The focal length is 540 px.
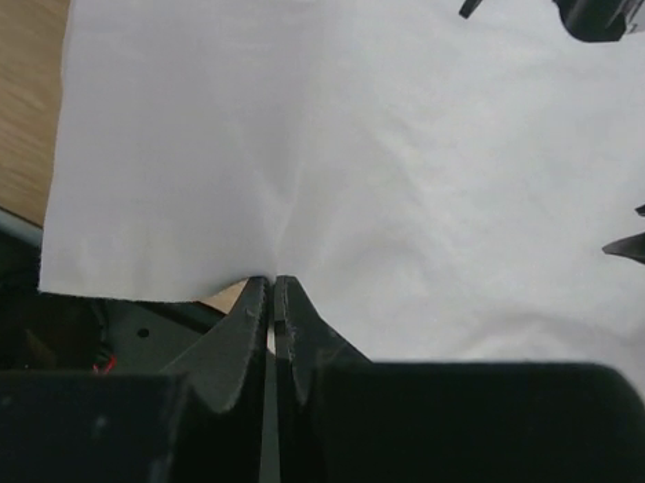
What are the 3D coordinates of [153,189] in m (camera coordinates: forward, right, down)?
(0.256, -0.082, -0.025)

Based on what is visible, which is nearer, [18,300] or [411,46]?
[18,300]

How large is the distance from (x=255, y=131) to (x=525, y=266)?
19.9cm

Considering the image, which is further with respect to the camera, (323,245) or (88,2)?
(323,245)

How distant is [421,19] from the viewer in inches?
10.83

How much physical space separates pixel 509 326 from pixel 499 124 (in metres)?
0.14

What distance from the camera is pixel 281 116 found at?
0.908ft

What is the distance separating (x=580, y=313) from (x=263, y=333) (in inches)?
13.54

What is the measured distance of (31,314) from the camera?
24.3cm

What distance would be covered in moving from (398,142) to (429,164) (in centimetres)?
2.4

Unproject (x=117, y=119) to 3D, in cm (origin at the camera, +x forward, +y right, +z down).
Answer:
(25.0, -9.8, -5.9)

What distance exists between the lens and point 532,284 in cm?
36.4

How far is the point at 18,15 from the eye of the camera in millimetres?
230

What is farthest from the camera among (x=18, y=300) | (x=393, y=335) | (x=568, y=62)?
(x=393, y=335)

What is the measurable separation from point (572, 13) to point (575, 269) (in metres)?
0.16

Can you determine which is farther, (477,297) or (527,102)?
(477,297)

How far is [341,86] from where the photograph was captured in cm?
28.0

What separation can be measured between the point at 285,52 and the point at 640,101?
214 mm

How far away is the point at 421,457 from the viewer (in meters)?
0.03

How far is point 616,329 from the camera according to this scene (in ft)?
1.31

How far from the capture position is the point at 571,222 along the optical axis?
35.1 cm

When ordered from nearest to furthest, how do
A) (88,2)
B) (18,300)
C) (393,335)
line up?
(88,2) → (18,300) → (393,335)

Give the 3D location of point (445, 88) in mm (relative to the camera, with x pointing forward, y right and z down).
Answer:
(294, 66, -83)
